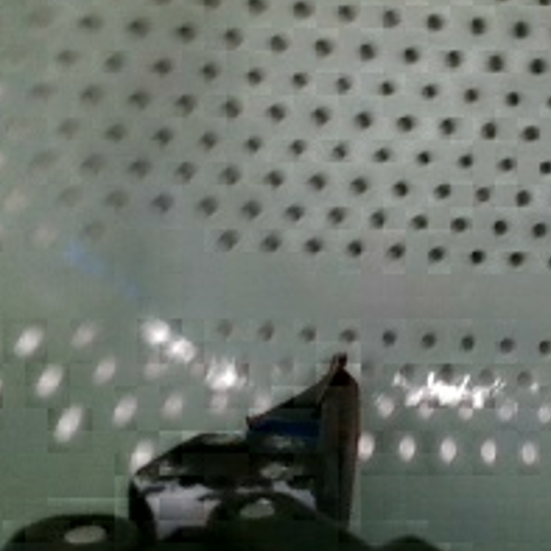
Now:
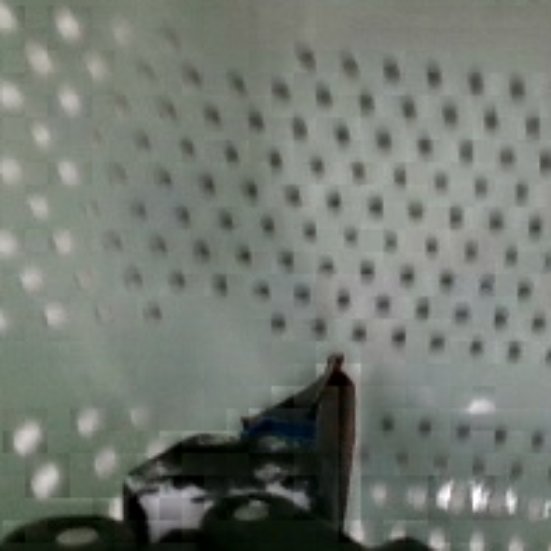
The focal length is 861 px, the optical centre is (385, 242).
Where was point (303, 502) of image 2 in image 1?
on the gripper
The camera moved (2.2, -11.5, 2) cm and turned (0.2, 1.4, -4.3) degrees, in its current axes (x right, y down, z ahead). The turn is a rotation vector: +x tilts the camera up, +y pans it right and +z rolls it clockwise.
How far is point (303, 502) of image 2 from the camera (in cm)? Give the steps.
Same point in image 1: it moves with the camera, so can't triangulate
Depth ≈ 10.9 cm
